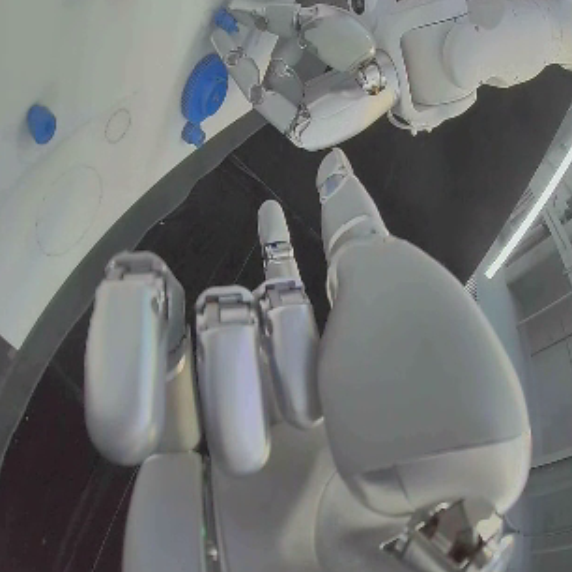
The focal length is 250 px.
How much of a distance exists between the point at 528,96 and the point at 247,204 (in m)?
1.103

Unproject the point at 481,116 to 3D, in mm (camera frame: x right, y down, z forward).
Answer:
(672, -483, 625)

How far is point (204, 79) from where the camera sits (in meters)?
0.209

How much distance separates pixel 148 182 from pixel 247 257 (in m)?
0.674

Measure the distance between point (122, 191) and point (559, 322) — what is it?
3.042m

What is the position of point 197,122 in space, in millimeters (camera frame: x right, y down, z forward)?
(-99, -134, 240)

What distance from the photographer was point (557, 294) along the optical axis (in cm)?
152.1

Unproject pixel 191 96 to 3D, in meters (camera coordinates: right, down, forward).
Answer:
(-0.096, -0.140, 0.209)

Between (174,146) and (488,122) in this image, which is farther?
(488,122)

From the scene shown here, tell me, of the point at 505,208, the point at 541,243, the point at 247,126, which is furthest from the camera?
the point at 541,243

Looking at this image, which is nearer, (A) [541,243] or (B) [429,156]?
(B) [429,156]

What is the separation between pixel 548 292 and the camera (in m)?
1.644

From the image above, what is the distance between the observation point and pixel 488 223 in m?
0.854

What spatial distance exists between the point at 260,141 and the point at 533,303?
9.674 ft

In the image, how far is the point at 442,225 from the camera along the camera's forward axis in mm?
937

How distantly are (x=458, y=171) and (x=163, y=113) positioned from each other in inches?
39.02

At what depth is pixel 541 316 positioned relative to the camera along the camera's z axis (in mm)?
1702

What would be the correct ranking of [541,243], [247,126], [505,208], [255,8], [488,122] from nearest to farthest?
[255,8] → [247,126] → [488,122] → [505,208] → [541,243]

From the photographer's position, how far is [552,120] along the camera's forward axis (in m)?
0.504

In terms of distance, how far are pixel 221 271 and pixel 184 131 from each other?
0.660m

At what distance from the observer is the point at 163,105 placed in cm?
19.8

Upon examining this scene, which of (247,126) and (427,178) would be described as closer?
(247,126)

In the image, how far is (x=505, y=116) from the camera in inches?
23.07
